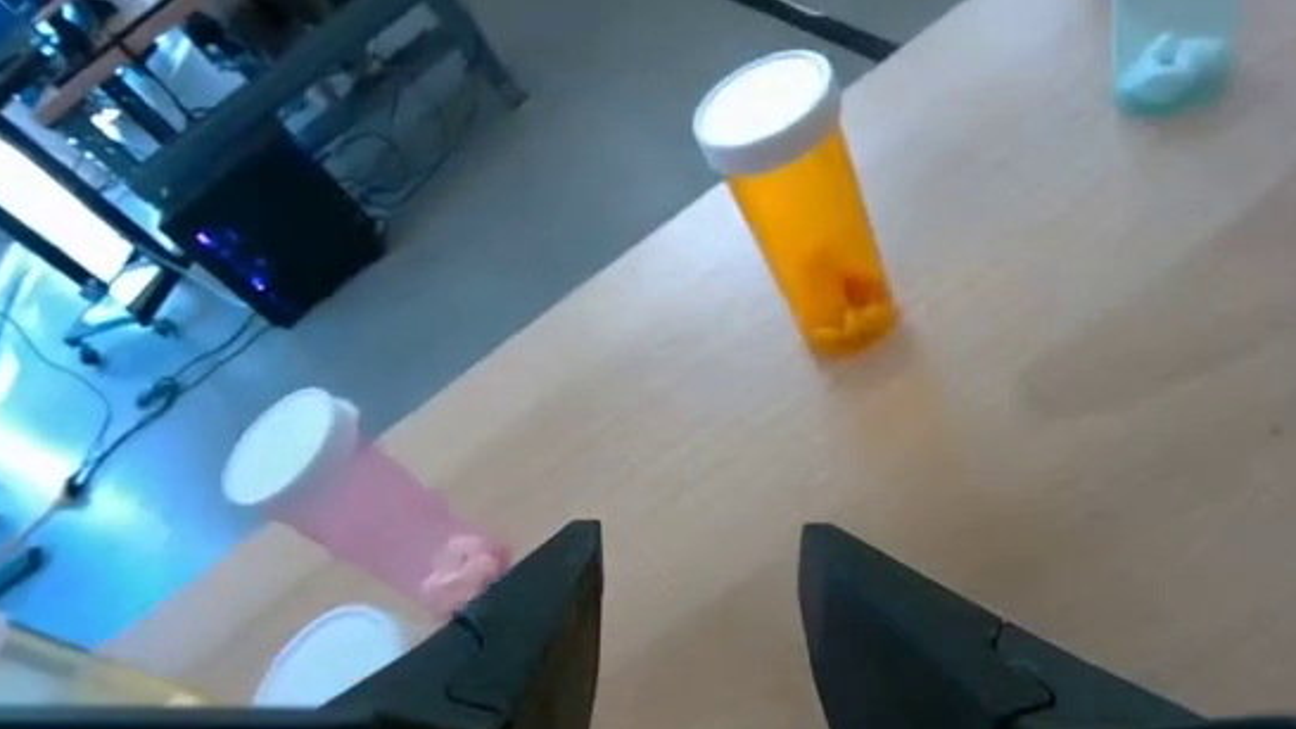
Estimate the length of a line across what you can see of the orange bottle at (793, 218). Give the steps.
Physical span ~ 6.5 cm
Edge pixels: (753, 60), (829, 355)
Span in pixels = sqrt((829 - 753)**2 + (355 - 60)**2) = 305 px
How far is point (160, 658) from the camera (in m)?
0.227
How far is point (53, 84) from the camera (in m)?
2.475
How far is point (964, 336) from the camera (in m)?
0.163
